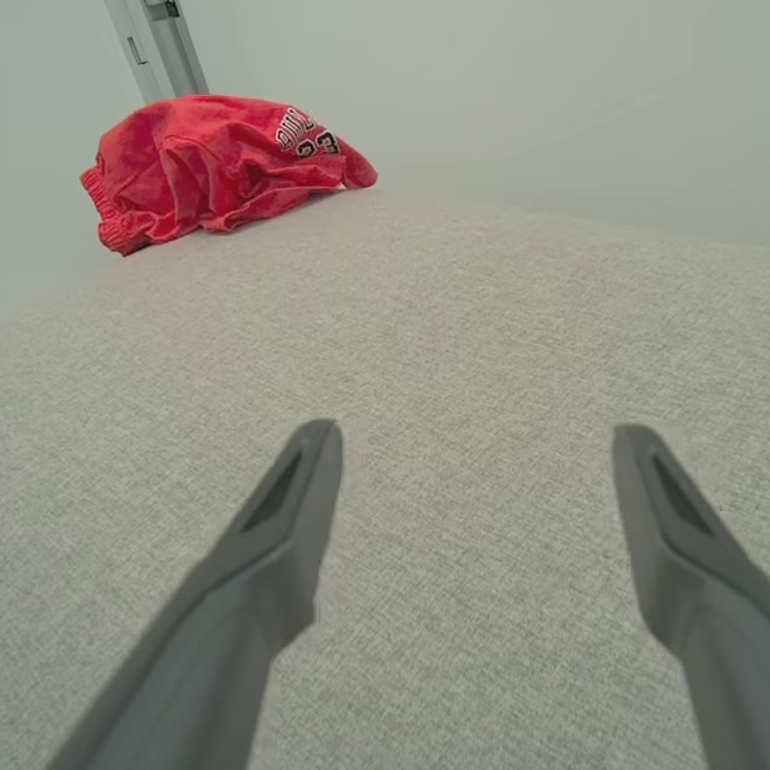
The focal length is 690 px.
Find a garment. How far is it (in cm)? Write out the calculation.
Position in the image: (213, 160)
Edge pixels: (202, 94), (243, 223)
Span in the image = sqrt((243 - 202)**2 + (223 - 94)**2) = 135 px
Real span ~ 10.4 cm
Distance from the camera = focal length * real span / span in the image = 690 * 10.4 / 135 = 53.2 cm
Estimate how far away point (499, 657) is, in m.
0.196
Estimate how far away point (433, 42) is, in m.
0.777
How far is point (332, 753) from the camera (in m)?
0.186
